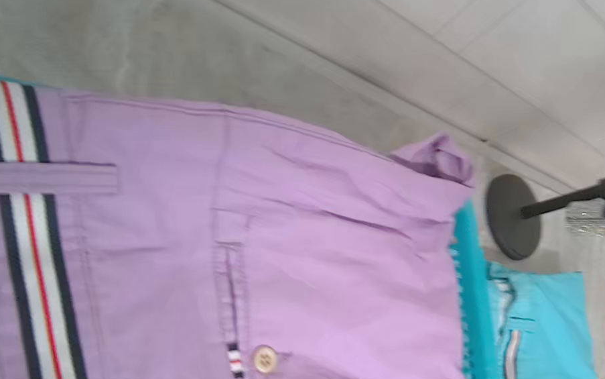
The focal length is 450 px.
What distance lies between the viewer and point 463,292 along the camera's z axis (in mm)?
354

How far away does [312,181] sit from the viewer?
30.4 centimetres

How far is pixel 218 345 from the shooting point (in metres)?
0.261

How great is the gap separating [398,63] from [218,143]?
28.9 cm

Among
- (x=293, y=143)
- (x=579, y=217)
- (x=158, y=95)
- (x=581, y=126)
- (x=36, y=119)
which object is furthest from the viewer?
(x=581, y=126)

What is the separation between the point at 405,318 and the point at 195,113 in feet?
0.599

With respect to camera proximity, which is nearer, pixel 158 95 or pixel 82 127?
pixel 82 127

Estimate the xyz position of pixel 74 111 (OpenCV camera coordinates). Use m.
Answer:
(-0.099, -0.030, 0.251)

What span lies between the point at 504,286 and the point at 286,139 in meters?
0.318

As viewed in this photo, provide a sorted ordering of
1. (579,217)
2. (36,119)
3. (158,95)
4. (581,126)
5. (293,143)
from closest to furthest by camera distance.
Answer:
(36,119) → (293,143) → (158,95) → (579,217) → (581,126)

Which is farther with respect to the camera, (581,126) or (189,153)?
(581,126)

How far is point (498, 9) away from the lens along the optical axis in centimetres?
42.0

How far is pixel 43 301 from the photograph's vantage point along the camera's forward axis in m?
0.223

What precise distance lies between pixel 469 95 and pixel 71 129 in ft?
1.359

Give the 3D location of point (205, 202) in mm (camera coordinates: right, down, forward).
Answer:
(-50, 9, 273)

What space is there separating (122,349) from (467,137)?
1.523 ft

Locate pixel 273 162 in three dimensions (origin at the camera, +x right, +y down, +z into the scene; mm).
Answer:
(-15, -13, 292)

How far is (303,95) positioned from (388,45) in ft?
0.355

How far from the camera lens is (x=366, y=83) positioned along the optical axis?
1.643 feet

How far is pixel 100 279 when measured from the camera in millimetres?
237

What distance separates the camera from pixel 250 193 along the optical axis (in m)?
0.286

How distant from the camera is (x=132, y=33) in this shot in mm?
398

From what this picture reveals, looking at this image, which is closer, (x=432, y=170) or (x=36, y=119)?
(x=36, y=119)
